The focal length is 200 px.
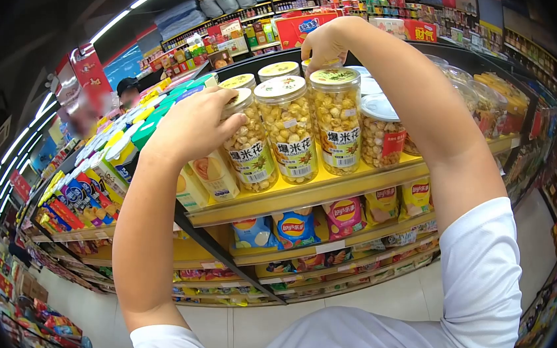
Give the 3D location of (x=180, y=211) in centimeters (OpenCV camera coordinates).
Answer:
(-22.6, 8.5, 42.5)

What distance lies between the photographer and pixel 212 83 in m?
0.423

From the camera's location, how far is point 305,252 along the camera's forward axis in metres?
0.613

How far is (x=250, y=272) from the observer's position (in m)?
0.856

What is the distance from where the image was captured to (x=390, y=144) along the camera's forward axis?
343mm

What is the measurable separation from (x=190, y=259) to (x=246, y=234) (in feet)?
1.132

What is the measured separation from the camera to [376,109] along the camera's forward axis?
0.341 m

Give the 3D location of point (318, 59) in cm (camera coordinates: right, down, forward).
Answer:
(6.8, -19.7, 30.4)

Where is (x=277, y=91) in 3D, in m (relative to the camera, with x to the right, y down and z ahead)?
(-0.001, -0.125, 0.291)

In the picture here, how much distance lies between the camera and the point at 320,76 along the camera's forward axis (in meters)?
0.302

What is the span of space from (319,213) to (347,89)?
1.471ft

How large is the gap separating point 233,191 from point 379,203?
1.397ft

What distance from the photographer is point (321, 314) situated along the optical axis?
39.7 centimetres

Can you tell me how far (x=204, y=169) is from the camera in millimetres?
366

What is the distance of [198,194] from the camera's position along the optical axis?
415mm
